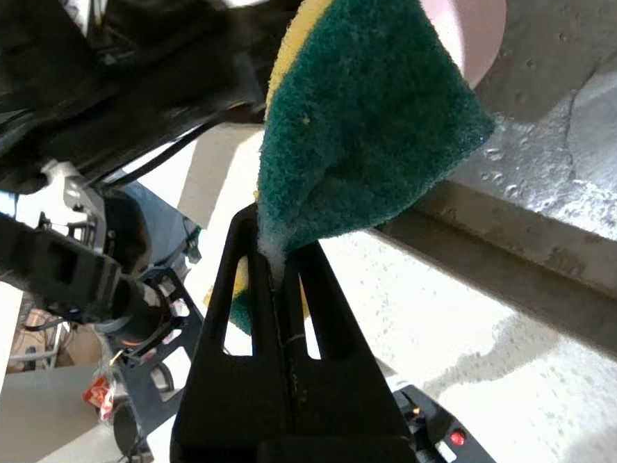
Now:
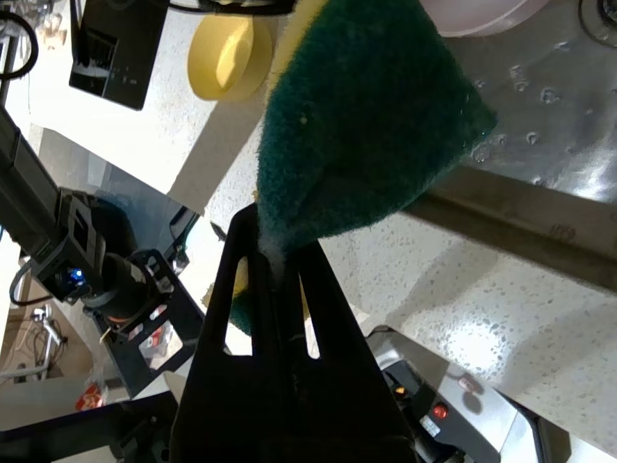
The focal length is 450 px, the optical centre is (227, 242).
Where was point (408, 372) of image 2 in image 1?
[424, 396]
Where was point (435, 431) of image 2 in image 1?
[451, 457]
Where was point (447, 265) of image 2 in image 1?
[496, 338]
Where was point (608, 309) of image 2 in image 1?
out of view
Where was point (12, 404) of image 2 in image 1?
[22, 389]
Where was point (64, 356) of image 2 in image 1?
[74, 342]
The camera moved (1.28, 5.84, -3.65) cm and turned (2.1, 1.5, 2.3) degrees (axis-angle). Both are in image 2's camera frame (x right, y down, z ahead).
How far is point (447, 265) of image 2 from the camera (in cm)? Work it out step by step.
In image 1: (496, 338)
Lens distortion: small
With the camera's turn undone = (496, 338) rotated by (-2.1, -1.5, -2.3) degrees = (486, 343)
Disparity in y = 343 - 265 = 78 px
Pixels from centre = 343 - 242 = 101 px
Depth = (focal length * move down - pixels from centre * move ahead) / disparity = (450 * 5.84 - 101 * (-3.65)) / 78 = (2628 - (-368.65)) / 78 = 2996.65 / 78 = 38.4 cm
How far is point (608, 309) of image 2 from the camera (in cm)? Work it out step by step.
In image 1: out of view, so can't triangulate
Depth by eye: about 29.8 cm
